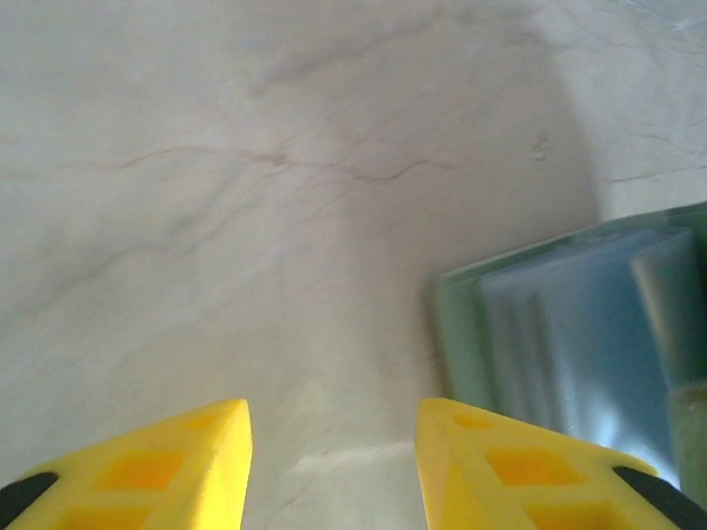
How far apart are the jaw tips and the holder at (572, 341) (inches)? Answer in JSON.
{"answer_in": 3}
